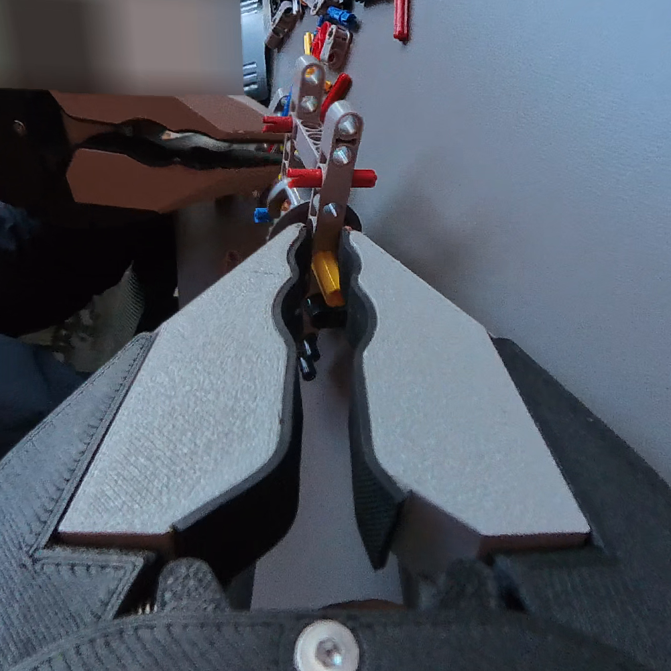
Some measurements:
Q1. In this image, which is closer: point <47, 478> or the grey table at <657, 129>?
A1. Point <47, 478>

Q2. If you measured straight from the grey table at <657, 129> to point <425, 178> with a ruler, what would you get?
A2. 6.7 centimetres

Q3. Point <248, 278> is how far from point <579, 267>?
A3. 6.9 centimetres

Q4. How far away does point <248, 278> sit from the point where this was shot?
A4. 11.0 centimetres

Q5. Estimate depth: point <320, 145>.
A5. 13.5 centimetres

